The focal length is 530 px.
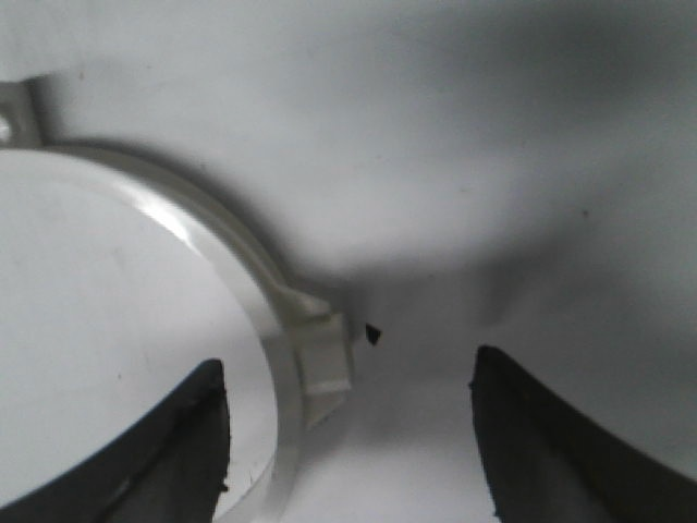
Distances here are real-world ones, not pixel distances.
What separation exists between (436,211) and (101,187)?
0.08m

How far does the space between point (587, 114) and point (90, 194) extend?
0.13 metres

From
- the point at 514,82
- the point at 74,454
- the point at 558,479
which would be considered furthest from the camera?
the point at 74,454

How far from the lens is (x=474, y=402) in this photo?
11.7cm

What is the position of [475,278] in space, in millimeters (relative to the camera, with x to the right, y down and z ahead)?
(35, 8, 144)

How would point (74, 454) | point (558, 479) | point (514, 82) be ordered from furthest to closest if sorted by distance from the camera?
point (74, 454) → point (514, 82) → point (558, 479)

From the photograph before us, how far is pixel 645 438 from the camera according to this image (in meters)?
0.15

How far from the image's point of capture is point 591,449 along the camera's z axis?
7.5 cm

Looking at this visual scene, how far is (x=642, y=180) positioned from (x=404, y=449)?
9.7cm

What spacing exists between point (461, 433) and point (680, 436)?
61 mm

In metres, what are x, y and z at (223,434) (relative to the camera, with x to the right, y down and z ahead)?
(-0.024, 0.037, 0.109)

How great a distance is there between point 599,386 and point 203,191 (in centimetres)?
12.0

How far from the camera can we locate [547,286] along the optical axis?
0.14 meters

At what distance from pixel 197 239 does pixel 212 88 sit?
0.131ft

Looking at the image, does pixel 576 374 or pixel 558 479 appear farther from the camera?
pixel 576 374

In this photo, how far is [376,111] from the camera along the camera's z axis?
13.6 centimetres

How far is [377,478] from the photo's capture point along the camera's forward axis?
0.519 ft

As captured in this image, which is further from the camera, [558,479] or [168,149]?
[168,149]

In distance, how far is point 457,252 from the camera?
14.3cm

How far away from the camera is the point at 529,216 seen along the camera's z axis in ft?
0.46

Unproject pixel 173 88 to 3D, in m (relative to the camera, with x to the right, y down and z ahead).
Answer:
(-0.043, -0.040, 0.136)

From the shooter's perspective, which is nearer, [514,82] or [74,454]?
[514,82]

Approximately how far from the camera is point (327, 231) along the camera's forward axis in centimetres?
14.3
